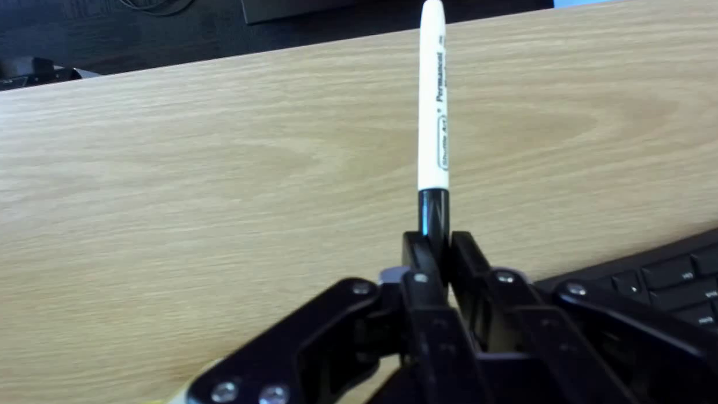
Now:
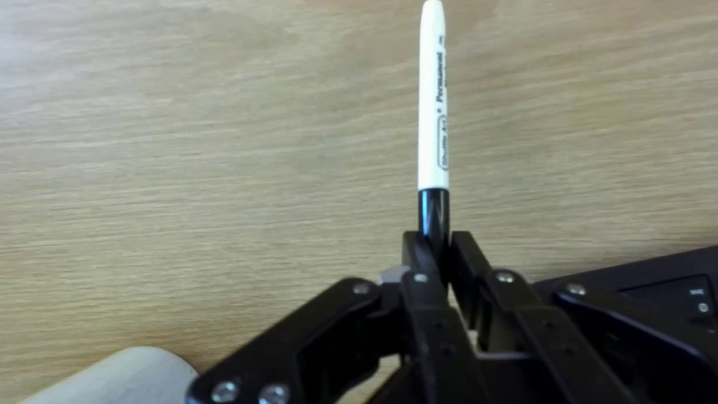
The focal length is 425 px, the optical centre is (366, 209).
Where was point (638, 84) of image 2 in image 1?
[518, 184]
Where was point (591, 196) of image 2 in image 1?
[497, 247]
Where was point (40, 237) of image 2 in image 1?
[151, 290]
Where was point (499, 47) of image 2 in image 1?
hidden
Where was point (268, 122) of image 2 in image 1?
[303, 211]
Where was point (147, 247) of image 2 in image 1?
[225, 292]
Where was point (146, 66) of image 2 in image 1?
[224, 180]
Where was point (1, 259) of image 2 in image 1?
[123, 306]
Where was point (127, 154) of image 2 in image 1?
[212, 234]
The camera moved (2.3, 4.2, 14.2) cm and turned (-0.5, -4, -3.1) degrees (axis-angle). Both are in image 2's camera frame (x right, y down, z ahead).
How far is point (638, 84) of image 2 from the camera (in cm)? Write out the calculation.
In image 1: (518, 184)
Lens distortion: small
Corrected for the turn = (518, 184) rotated by (0.5, 4, 3.1) degrees = (554, 189)
Parallax in y = 189 - 84 = 105 px
Pixels from centre = 189 - 209 = -20 px
Depth = (focal length * move down - pixels from centre * move ahead) / parallax = (425 * 4.2 - (-20) * 14.2) / 105 = (1785 - (-284)) / 105 = 2069 / 105 = 19.7 cm
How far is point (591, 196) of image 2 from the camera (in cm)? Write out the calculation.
In image 1: (497, 247)
Lens distortion: small
Corrected for the turn = (497, 247) rotated by (0.5, 4, 3.1) degrees = (528, 252)
Parallax in x = 528 - 591 = -63 px
Pixels from centre = 528 - 366 = 162 px
Depth = (focal length * move right - pixels from centre * move ahead) / parallax = (425 * 2.3 - 162 * 14.2) / (-63) = (977.5 - 2300.4) / (-63) = -1322.9 / (-63) = 21.0 cm
